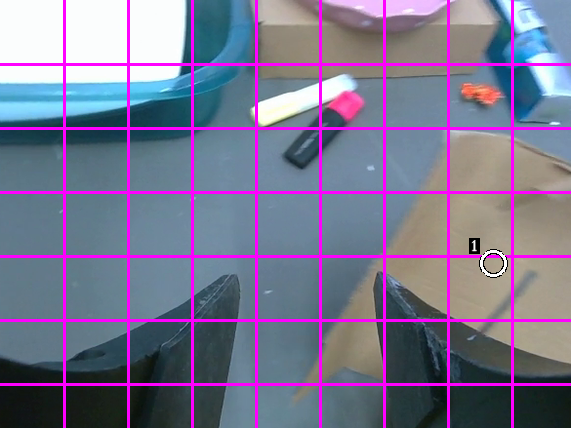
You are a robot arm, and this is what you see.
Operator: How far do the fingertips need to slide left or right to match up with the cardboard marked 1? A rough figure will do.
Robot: That's 11 cm to the right.
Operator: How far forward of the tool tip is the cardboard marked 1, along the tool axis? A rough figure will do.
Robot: 5 cm or so.
